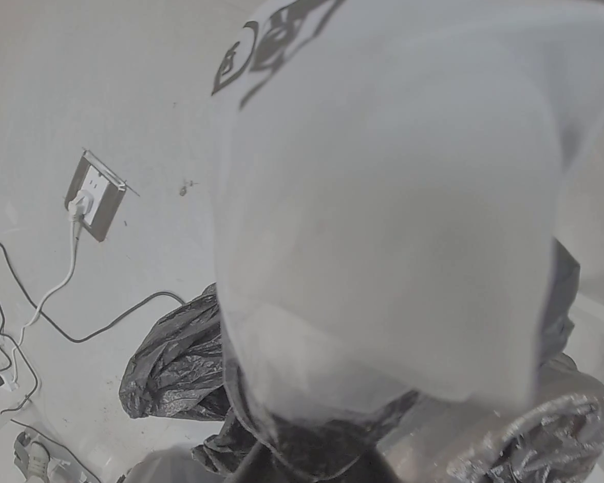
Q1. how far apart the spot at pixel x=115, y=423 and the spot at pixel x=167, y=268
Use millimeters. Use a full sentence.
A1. The vector from the spot at pixel x=115, y=423 to the spot at pixel x=167, y=268 has a length of 496 mm.

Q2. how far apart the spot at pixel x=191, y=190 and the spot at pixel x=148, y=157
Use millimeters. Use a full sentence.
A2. The vector from the spot at pixel x=191, y=190 to the spot at pixel x=148, y=157 has a length of 92 mm.

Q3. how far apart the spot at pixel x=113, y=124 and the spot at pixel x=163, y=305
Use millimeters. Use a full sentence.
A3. The vector from the spot at pixel x=113, y=124 to the spot at pixel x=163, y=305 has a length of 312 mm.

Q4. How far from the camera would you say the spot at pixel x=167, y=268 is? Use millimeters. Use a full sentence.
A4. The spot at pixel x=167, y=268 has a depth from the camera of 399 mm.

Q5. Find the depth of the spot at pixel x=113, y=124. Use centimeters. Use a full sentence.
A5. Measured from the camera, the spot at pixel x=113, y=124 is 36.2 cm away.

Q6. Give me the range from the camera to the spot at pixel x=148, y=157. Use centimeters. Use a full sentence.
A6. Measured from the camera, the spot at pixel x=148, y=157 is 36.8 cm away.

